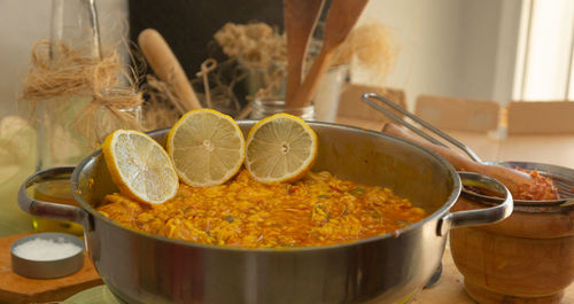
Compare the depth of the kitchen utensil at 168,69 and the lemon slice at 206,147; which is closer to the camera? The lemon slice
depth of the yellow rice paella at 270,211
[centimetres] 77 centimetres
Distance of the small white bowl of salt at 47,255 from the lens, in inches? 32 inches
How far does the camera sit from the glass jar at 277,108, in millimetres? 972 millimetres
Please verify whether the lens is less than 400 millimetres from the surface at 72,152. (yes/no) No
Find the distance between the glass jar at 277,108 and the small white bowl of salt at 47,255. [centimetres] 28 centimetres
